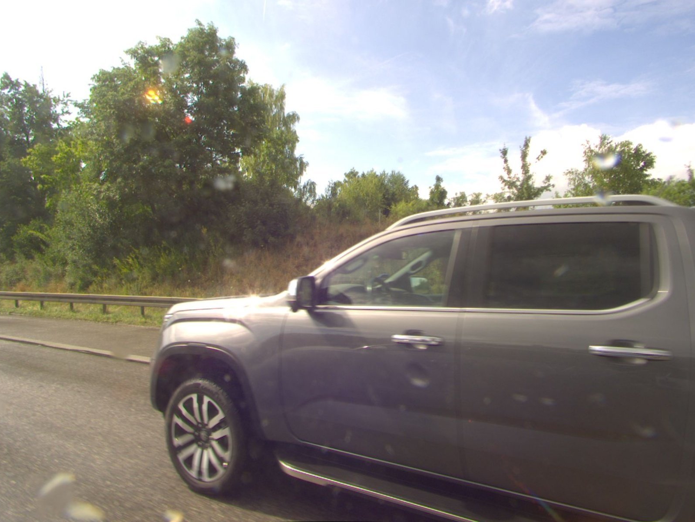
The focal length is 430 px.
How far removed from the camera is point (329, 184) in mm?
20777

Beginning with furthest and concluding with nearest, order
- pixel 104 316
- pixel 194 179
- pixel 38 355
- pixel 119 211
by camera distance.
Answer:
pixel 119 211 > pixel 194 179 > pixel 104 316 > pixel 38 355

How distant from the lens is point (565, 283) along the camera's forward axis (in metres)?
2.01

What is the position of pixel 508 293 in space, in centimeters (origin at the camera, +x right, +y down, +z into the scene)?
(78, 15, 211)

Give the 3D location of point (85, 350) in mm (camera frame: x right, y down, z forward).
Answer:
(-5107, 1687, 8068)

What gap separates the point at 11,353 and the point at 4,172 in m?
26.6

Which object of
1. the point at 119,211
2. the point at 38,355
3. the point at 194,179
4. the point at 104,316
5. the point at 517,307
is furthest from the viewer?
the point at 119,211

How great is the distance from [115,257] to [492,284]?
19843 millimetres

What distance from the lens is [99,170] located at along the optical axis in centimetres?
2106

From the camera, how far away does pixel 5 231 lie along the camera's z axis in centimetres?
2971

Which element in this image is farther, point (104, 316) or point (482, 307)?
point (104, 316)

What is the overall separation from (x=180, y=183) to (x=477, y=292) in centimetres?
1959

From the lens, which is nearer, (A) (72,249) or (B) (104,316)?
(B) (104,316)

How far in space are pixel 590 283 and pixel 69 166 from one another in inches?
1210

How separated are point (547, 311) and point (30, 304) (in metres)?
20.4

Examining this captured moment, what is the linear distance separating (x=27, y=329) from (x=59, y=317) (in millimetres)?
3403

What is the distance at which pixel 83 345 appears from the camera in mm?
8527

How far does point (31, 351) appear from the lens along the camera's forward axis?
788 centimetres

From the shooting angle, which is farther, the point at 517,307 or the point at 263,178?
the point at 263,178

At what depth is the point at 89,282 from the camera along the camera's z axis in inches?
790

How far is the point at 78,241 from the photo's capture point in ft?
66.6

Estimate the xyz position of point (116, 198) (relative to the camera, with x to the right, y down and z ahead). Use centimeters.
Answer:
(-1065, -276, 1919)

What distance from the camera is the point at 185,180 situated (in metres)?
19.2
